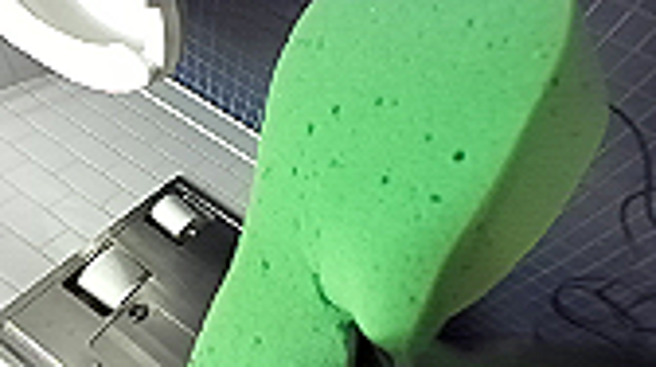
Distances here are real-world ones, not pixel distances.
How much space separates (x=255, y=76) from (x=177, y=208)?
0.441 m

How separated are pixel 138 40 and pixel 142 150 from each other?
1.326 feet

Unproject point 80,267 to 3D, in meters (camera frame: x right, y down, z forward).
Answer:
(-0.544, 0.184, 0.772)

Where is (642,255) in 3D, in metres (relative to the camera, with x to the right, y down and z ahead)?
(0.679, 0.145, 0.708)

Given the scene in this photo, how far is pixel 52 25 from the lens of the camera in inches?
26.86

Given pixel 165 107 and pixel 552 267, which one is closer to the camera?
pixel 552 267

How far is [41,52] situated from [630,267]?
4.347ft

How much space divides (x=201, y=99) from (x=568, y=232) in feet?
3.700

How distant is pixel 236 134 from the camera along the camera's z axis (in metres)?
1.129

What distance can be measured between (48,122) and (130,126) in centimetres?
22.4

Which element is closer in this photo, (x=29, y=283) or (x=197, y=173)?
(x=29, y=283)

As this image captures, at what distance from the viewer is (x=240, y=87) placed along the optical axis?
105.9 cm

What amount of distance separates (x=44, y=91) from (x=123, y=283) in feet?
2.491

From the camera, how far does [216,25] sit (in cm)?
96.9

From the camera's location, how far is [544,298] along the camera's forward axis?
2.872ft

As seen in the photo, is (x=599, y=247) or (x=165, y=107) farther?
(x=165, y=107)

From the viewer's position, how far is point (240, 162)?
1071mm

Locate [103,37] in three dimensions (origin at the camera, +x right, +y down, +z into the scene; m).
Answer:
(-0.444, -0.309, 0.699)

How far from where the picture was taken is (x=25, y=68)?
1084 millimetres

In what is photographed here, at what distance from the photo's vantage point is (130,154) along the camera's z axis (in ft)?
3.290

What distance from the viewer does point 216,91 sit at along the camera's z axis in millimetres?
1119
